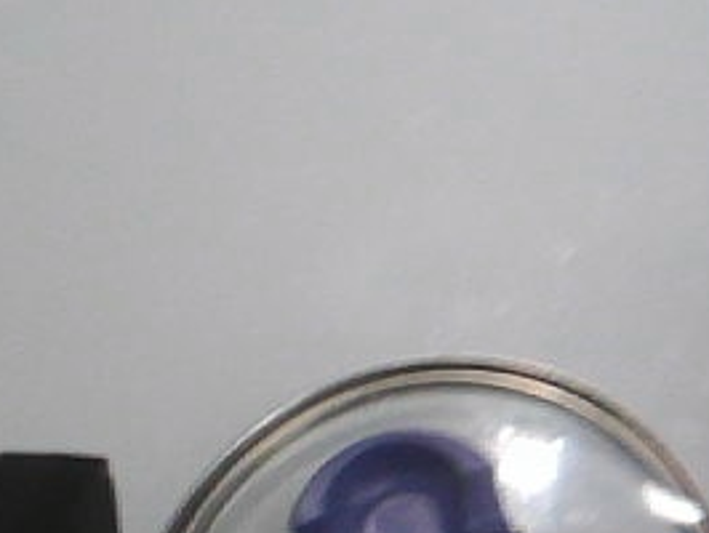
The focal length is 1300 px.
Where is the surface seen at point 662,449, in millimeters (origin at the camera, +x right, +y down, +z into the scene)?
(95, 57, 395)

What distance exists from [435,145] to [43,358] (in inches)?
6.28

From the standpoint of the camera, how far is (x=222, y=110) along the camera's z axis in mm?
536

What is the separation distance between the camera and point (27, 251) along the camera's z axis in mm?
507

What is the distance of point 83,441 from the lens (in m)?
0.447

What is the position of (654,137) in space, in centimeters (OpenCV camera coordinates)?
(11.2, -4.9, 48.0)

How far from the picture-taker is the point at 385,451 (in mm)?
353

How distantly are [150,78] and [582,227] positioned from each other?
0.657 ft

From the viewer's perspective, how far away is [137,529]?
1.381 feet

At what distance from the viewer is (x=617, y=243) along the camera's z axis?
1.483ft

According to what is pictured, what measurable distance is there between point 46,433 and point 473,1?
0.802 feet

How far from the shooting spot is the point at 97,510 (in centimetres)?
10.5

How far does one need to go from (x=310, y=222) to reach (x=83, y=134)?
0.111 metres

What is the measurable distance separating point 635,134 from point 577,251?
0.198 feet

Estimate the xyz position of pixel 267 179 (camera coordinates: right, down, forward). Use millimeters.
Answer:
(-32, -33, 507)

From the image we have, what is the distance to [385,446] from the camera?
0.353m

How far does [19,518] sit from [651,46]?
44.9 cm

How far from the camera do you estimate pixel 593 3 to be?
0.534 meters
